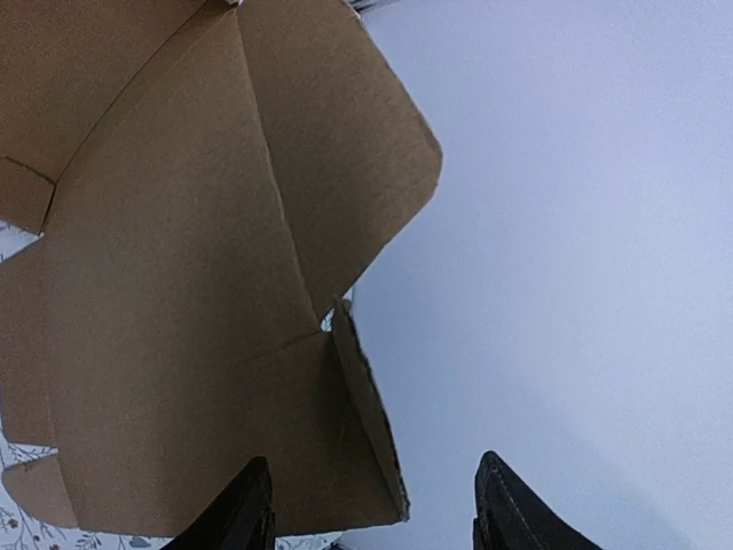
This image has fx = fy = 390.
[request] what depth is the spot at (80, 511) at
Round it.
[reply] approximately 18 centimetres
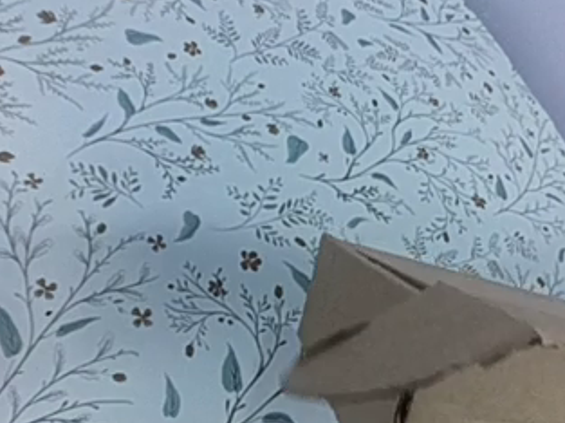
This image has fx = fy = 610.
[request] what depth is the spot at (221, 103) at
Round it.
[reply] approximately 50 centimetres
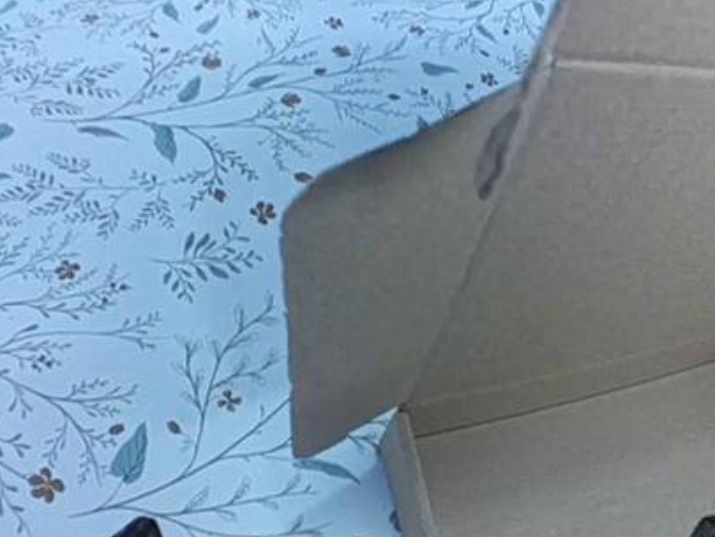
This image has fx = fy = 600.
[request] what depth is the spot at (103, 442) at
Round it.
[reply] approximately 29 centimetres
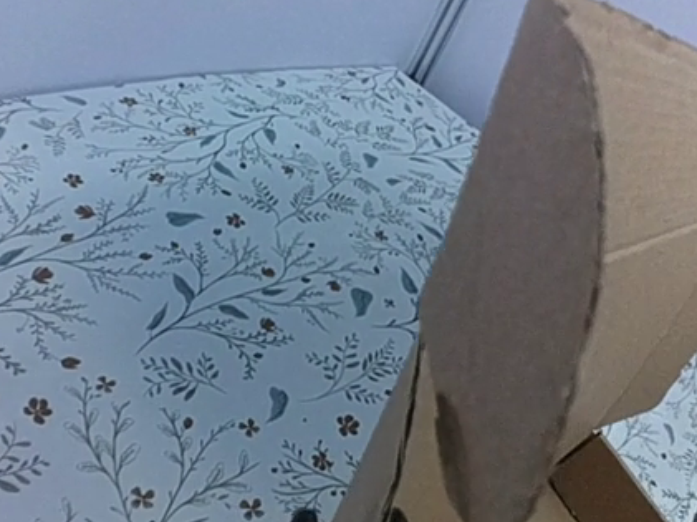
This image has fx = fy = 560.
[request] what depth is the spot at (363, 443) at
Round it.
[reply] approximately 36 centimetres
